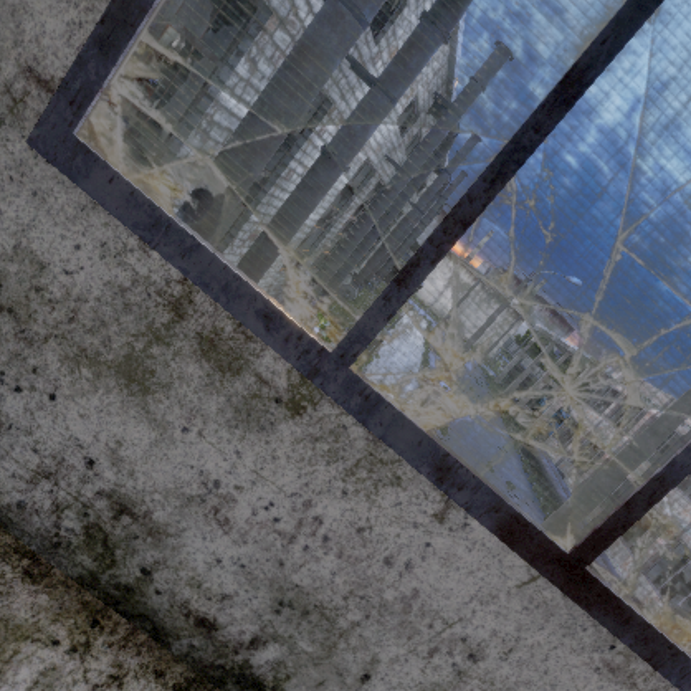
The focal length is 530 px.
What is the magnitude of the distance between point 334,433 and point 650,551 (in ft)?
82.6

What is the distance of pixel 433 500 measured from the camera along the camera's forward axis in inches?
46.2

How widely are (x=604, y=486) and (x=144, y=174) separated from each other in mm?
8758

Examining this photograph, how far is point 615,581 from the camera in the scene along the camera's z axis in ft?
65.0

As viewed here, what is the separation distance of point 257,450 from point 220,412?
0.12m

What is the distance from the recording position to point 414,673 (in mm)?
1251

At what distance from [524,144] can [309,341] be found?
59 centimetres

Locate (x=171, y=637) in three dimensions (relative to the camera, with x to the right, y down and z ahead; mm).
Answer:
(-439, 745, 1346)

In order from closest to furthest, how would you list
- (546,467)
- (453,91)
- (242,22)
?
(242,22)
(453,91)
(546,467)

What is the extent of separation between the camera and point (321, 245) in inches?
884

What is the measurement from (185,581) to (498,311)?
29.8 metres

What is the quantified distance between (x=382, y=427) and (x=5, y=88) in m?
1.04

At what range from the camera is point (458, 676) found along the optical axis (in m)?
1.23

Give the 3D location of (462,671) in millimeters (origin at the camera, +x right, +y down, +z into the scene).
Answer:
(289, 808, 1229)

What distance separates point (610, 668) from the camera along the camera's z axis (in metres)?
1.16

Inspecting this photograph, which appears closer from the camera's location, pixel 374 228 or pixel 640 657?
pixel 640 657

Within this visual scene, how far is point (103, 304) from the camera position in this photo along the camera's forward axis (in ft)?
4.04

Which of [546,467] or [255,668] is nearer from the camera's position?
[255,668]

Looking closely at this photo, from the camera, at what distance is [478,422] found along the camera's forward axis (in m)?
33.6

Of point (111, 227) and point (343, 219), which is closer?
point (111, 227)

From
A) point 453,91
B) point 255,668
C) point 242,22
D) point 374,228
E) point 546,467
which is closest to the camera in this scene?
point 255,668

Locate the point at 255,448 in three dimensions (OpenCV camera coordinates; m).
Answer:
(-0.20, 0.24, 1.23)

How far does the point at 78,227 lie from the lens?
3.98ft
